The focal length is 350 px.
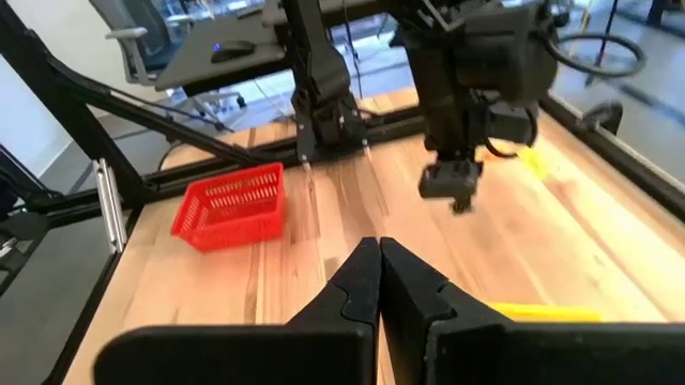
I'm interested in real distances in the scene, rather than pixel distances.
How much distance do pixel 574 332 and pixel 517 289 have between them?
0.38 meters

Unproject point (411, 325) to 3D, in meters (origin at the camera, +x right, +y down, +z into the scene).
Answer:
(0.012, 0.026, 0.068)

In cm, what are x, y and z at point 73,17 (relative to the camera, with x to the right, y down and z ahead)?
(-208.2, -131.6, 258.5)

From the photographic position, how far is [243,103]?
288.0 centimetres

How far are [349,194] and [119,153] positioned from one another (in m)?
0.38

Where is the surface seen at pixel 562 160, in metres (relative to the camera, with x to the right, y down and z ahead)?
(0.306, -0.044, 0.493)

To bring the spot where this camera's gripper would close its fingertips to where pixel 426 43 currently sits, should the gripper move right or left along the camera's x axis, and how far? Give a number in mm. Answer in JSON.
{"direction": "right", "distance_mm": 57}

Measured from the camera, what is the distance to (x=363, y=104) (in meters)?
0.73

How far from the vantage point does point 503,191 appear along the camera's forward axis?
47.2 centimetres

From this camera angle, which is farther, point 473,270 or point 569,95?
point 569,95

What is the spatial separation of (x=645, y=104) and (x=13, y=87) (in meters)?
4.10

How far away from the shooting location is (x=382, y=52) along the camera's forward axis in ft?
10.05

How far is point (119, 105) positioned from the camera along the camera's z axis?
1.673 feet

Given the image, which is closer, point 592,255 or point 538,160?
point 592,255

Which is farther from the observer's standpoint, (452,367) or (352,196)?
(352,196)

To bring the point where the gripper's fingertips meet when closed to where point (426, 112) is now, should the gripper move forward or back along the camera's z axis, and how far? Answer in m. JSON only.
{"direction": "forward", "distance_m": 0.246}

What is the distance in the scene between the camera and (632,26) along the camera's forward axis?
2.57 meters

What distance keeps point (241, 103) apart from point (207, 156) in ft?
7.82

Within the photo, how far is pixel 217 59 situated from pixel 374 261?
3.286ft

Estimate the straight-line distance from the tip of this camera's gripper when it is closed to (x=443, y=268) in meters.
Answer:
0.32

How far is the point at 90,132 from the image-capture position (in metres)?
0.52

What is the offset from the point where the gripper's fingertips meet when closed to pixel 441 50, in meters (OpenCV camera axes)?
(0.069, -0.140, 0.187)

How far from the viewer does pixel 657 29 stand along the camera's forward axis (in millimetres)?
2471

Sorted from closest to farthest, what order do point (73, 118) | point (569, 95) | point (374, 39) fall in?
point (73, 118) → point (569, 95) → point (374, 39)

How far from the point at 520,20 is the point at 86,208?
73.0cm

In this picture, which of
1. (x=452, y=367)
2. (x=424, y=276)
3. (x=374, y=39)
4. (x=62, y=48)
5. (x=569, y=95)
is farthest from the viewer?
(x=374, y=39)

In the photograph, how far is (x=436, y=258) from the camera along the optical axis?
0.42 metres
